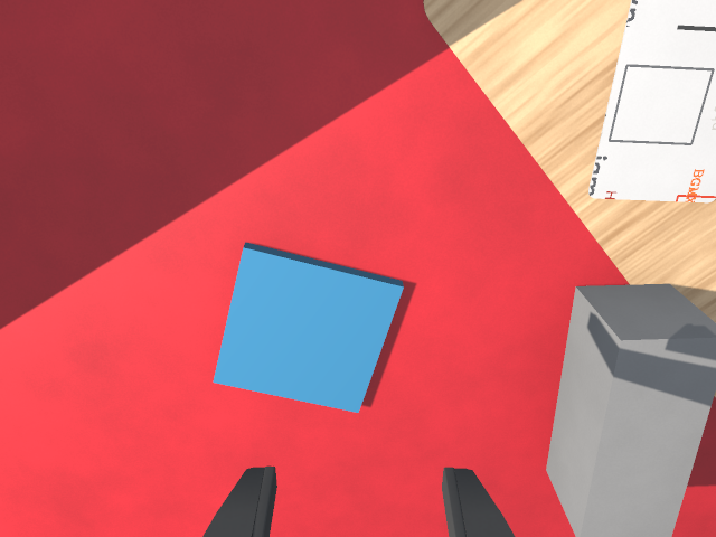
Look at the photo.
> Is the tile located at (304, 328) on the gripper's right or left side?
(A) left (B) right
(A) left
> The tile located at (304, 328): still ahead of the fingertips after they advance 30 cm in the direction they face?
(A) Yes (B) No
(B) No
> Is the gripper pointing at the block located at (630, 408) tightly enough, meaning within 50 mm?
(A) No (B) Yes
(A) No
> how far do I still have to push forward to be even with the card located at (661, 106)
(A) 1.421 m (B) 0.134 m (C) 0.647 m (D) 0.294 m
(B) 0.134 m
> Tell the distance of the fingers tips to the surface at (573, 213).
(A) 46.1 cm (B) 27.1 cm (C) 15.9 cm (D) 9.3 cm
(C) 15.9 cm
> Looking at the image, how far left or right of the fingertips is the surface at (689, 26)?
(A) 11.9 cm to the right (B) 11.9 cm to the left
(A) 11.9 cm to the right
